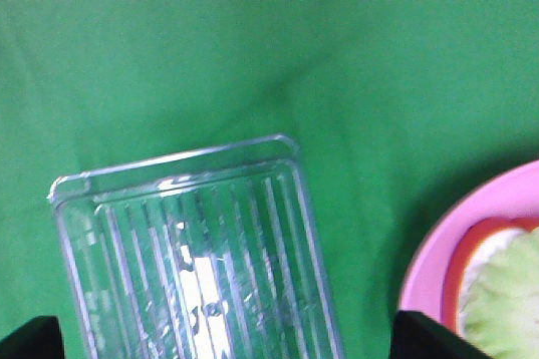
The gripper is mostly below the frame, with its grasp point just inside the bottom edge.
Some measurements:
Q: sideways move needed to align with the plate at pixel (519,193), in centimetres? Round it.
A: 17 cm to the right or so.
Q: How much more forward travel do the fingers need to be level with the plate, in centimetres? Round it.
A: Close to 17 cm.
